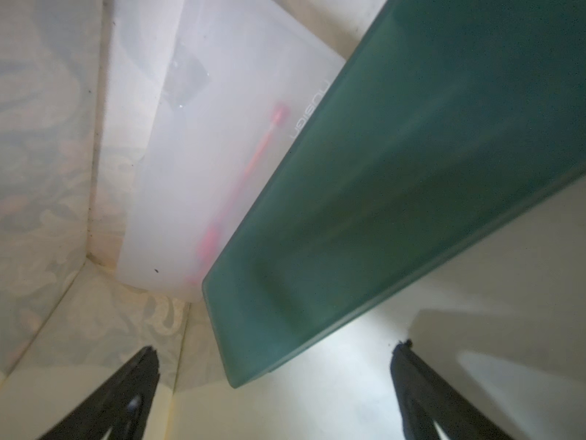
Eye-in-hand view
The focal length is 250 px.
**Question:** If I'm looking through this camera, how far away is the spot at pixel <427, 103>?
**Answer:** The spot at pixel <427, 103> sits about 84 millimetres away.

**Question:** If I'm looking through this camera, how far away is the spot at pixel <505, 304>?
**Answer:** The spot at pixel <505, 304> sits about 91 millimetres away.

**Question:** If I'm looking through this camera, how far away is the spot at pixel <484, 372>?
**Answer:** The spot at pixel <484, 372> sits about 95 millimetres away.

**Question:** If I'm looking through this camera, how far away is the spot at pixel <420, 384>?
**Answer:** The spot at pixel <420, 384> sits about 81 millimetres away.

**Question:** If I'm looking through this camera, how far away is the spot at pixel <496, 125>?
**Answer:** The spot at pixel <496, 125> sits about 74 millimetres away.

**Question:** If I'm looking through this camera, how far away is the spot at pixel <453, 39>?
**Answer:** The spot at pixel <453, 39> sits about 78 millimetres away.

